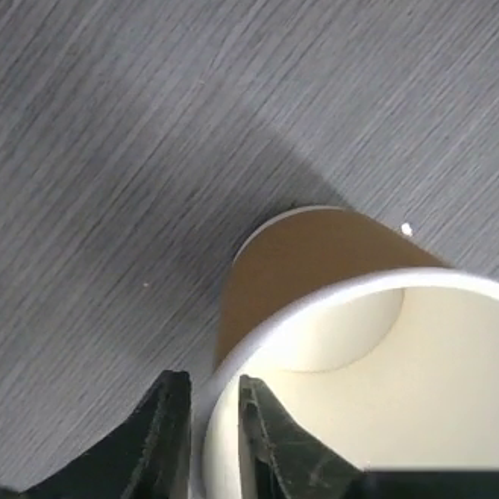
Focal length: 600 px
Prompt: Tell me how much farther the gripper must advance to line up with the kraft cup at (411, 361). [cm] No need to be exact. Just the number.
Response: 3

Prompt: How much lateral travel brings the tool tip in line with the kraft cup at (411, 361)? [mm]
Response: right: 65

